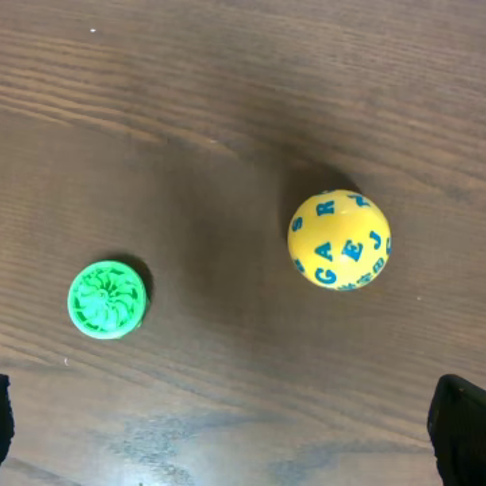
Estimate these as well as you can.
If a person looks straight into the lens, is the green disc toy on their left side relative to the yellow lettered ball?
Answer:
no
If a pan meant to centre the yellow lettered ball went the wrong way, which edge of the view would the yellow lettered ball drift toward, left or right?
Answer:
right
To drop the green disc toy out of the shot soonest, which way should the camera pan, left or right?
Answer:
right
